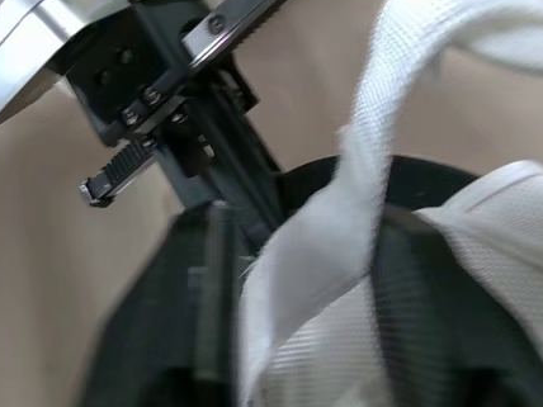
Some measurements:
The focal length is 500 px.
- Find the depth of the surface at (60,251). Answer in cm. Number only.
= 24.4
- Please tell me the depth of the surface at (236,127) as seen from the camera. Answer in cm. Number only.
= 16.5
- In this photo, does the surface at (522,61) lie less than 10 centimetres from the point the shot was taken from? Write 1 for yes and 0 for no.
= 1
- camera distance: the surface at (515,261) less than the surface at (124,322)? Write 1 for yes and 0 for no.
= 0
